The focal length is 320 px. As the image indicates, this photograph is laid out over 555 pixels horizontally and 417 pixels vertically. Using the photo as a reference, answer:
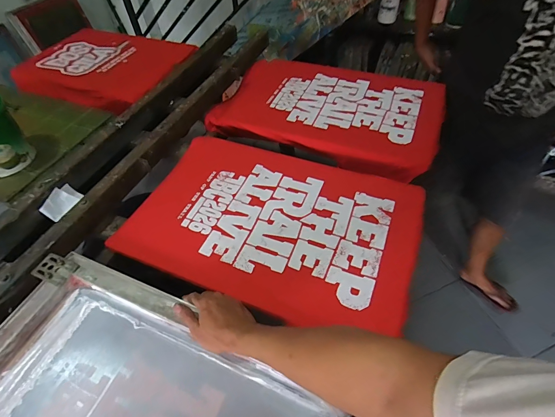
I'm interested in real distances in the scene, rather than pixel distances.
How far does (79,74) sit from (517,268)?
2085mm

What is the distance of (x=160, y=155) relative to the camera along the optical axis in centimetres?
84.5

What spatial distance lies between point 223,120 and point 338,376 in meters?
0.810

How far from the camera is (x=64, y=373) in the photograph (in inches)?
20.70

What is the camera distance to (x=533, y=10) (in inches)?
28.68

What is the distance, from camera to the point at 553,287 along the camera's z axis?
1.497m

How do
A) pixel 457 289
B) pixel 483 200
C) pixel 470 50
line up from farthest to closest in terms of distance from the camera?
1. pixel 457 289
2. pixel 483 200
3. pixel 470 50

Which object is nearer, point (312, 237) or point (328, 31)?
point (312, 237)

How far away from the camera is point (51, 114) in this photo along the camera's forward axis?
0.993 metres

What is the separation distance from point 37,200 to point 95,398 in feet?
1.549

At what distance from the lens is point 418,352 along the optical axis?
294 millimetres

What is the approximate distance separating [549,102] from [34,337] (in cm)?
130.7

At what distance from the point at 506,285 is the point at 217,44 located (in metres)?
1.741

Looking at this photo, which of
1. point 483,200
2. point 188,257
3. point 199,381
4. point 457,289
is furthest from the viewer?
point 457,289

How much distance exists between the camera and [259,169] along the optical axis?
805 mm

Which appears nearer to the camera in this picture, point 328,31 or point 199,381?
point 199,381

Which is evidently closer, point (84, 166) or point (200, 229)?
point (200, 229)

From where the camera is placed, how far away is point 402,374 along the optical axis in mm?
278

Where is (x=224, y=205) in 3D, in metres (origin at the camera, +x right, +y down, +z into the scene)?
(-0.124, -0.006, 0.739)

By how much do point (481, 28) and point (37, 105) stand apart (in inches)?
53.12

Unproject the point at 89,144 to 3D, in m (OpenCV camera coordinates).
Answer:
(-0.503, -0.171, 0.848)

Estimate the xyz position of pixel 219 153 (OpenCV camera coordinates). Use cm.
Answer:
(-15.4, -14.7, 84.7)

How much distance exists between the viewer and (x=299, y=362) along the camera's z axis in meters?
0.373
